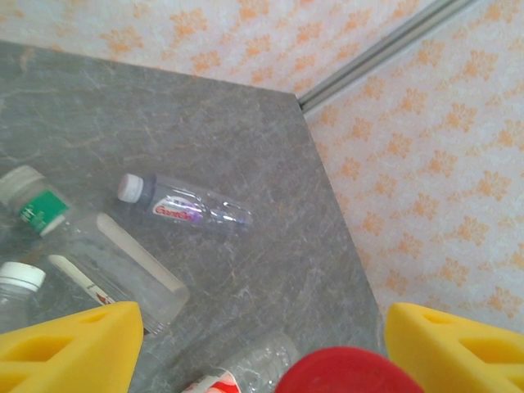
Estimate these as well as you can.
> jaws right of the red cap at (339, 368)?
no
> depth check: moving the purple-labelled bottle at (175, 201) to the red cap at (339, 368), does it go closer to the camera or farther from it?
closer
> What horizontal direction, left or right, takes the purple-labelled bottle to the red cap at (339, 368) in this picture?
right
> The direction from the red cap at (339, 368) to the purple-labelled bottle in the image: down or up?
up
